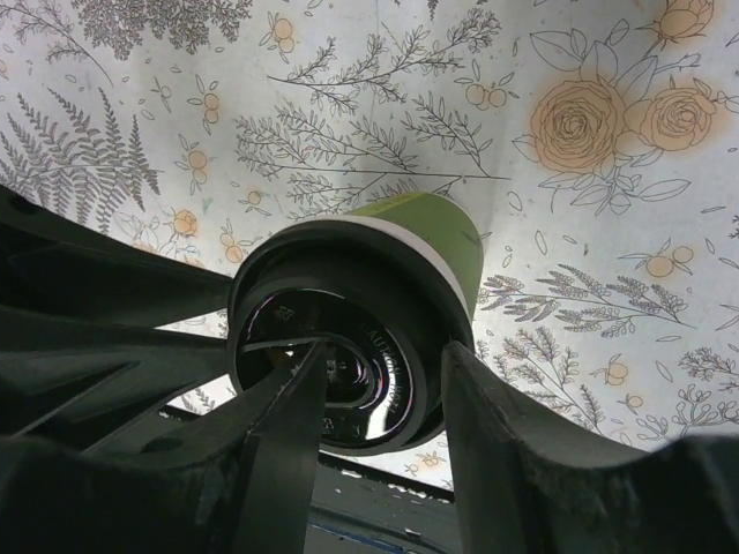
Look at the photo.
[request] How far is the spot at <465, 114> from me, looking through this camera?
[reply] About 240 millimeters.
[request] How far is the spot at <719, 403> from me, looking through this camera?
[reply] About 244 millimeters.
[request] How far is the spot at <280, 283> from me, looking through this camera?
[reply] About 152 millimeters.
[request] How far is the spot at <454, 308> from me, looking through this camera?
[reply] About 150 millimeters.
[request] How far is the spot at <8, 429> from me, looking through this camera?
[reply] About 162 millimeters.
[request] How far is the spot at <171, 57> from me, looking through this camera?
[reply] About 287 millimeters.
